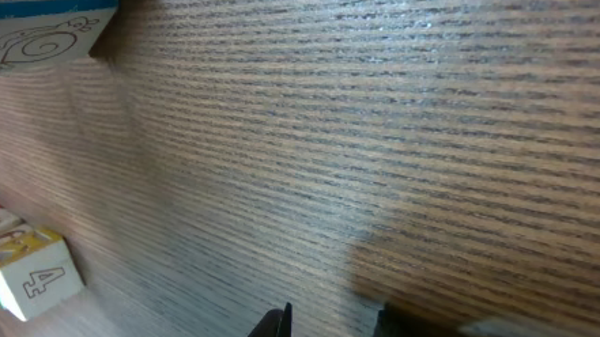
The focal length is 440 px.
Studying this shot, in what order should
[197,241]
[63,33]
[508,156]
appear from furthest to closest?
[197,241]
[63,33]
[508,156]

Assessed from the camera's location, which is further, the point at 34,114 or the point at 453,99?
the point at 34,114

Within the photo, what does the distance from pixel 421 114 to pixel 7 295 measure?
222 millimetres

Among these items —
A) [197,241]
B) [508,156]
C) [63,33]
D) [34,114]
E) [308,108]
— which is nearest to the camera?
[508,156]

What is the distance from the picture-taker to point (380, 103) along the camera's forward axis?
2.90 inches

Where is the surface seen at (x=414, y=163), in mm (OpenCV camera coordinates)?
(20, -1, 74)

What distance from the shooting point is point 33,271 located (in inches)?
8.46

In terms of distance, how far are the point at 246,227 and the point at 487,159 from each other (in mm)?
67

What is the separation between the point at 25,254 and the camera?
21.3 centimetres

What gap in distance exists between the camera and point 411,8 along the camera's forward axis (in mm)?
64

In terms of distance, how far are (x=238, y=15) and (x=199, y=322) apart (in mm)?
114

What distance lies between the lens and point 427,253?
8.0 cm

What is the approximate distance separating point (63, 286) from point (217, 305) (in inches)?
4.81

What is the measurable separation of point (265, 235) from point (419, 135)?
0.175 feet

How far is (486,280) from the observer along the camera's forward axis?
2.89 inches

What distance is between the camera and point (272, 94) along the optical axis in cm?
9.0

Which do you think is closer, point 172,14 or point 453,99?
point 453,99

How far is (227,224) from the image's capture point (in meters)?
0.12

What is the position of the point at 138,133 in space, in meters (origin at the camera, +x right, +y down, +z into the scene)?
(-0.047, -0.010, 0.133)

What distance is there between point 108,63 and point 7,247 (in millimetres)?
147

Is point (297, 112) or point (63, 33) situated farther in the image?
point (63, 33)

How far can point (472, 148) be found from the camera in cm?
6.6

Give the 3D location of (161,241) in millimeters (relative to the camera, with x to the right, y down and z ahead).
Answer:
(-46, 25, 153)
